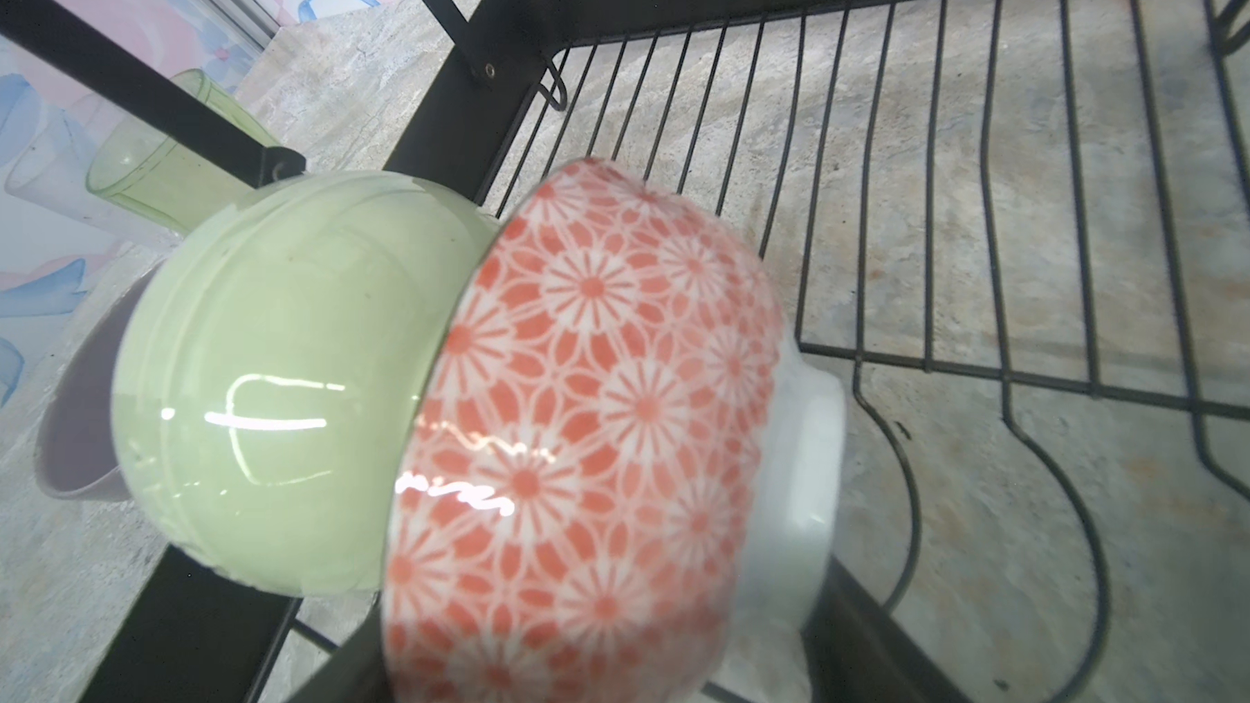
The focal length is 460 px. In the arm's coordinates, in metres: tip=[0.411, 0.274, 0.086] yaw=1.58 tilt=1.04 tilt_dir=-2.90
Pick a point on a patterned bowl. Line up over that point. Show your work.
Patterned bowl: at (620, 478)
Where the gripper would land: (622, 570)
Error right in the image ≈ 0.015 m
Error up in the image ≈ 0.008 m
Image right, in the arm's axes = (cos(yaw), sin(yaw)) = (cos(1.58), sin(1.58)) = (-0.009, 1.000)
Image up, in the arm's axes = (-sin(yaw), cos(yaw)) = (-1.000, -0.009)
Move = error right * image right + error up * image up = 0.015 * (-0.009, 1.000) + 0.008 * (-1.000, -0.009) = (-0.008, 0.015) m
Goal = tip + move = (0.411, 0.274) + (-0.008, 0.015) = (0.403, 0.289) m
Length of the move = sqrt((-0.008)^2 + 0.015^2) = 0.017 m
Lined up before the move (within 0.02 m)? 0.017 < 0.02, so yes
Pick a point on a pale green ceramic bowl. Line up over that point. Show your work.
Pale green ceramic bowl: at (283, 336)
Where the gripper would land: (622, 570)
Error right in the image ≈ -0.055 m
Error up in the image ≈ 0.038 m
Image right, in the arm's axes = (cos(yaw), sin(yaw)) = (cos(1.58), sin(1.58)) = (-0.009, 1.000)
Image up, in the arm's axes = (-sin(yaw), cos(yaw)) = (-1.000, -0.009)
Move = error right * image right + error up * image up = -0.055 * (-0.009, 1.000) + 0.038 * (-1.000, -0.009) = (-0.038, -0.055) m
Goal = tip + move = (0.411, 0.274) + (-0.038, -0.055) = (0.373, 0.219) m
Length of the move = sqrt((-0.038)^2 + (-0.055)^2) = 0.067 m
Lined up before the move (within 0.02 m)? 0.067 >= 0.02, so no
